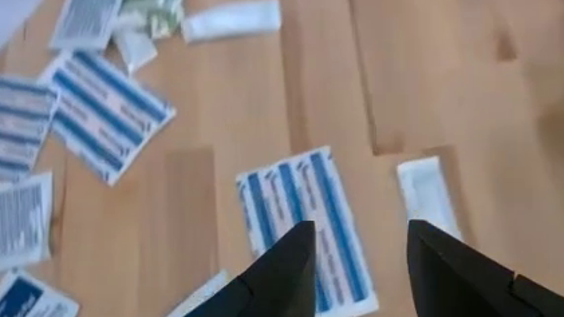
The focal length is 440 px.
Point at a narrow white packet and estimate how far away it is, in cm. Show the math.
Position in the image: (247, 18)
Edge pixels: (181, 26), (281, 13)
Size in pixels = √((281 − 181)² + (26 − 13)²) = 101 px
True size ≈ 6.1 cm
Depth = focal length × true size ÷ size in pixels = 440 × 6.1 ÷ 101 = 26.6 cm
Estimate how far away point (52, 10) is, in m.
0.280
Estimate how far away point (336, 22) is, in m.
0.257
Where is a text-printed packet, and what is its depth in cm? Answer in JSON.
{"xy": [292, 191], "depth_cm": 22.9}
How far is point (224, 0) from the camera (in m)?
0.268
